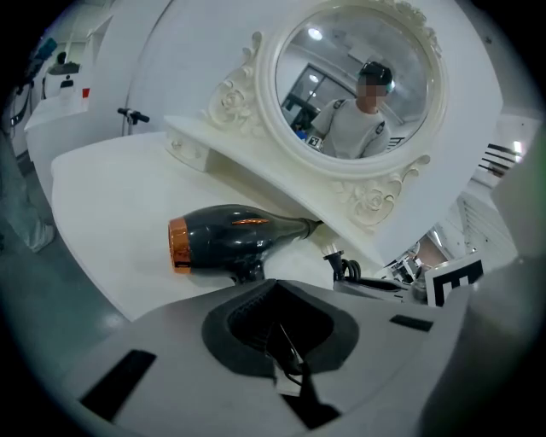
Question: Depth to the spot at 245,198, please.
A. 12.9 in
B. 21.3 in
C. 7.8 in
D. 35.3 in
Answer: A.

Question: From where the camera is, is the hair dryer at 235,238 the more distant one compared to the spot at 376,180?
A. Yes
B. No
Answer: B.

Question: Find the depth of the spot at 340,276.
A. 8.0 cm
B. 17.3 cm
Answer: B.

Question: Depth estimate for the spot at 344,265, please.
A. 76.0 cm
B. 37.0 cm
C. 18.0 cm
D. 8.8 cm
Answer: C.

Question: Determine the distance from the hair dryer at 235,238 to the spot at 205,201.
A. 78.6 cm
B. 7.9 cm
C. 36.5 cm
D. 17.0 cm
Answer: D.

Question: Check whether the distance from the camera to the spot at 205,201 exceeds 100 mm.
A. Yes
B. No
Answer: A.

